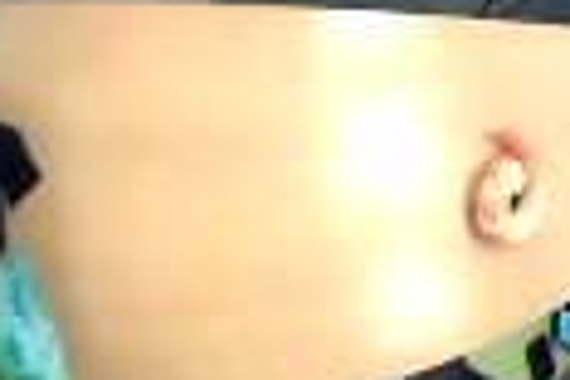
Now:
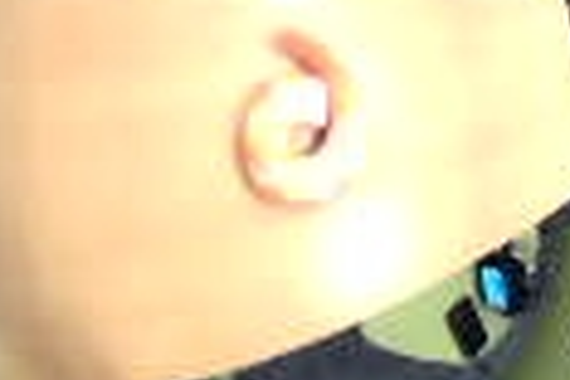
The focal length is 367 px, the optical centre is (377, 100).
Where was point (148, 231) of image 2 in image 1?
[399, 265]
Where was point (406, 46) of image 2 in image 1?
[555, 140]
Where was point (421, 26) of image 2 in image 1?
[564, 126]
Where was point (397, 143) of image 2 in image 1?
[545, 209]
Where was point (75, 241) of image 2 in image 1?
[348, 272]
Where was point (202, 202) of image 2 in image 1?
[435, 245]
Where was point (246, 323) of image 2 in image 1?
[445, 332]
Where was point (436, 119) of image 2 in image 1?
[568, 192]
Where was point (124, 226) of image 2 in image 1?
[384, 262]
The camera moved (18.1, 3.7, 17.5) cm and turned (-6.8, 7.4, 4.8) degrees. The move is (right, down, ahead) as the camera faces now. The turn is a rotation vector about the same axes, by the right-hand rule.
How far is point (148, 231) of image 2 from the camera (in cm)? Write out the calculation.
Same point in image 1: (399, 265)
Lens distortion: too large to triangulate
Depth ≈ 27.1 cm
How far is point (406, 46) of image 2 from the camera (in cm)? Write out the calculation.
Same point in image 1: (555, 140)
Lens distortion: too large to triangulate
Depth ≈ 41.2 cm
